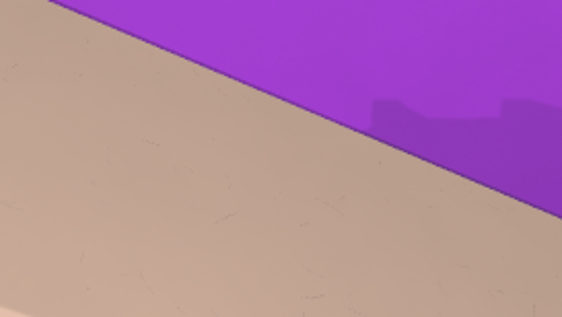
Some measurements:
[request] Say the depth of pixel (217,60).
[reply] ~21.7 centimetres
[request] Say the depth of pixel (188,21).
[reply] ~21.2 centimetres
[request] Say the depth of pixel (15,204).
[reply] ~40.5 centimetres
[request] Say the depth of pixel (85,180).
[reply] ~43.7 centimetres
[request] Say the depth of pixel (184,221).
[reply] ~44.5 centimetres
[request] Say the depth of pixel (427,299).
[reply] ~47.9 centimetres
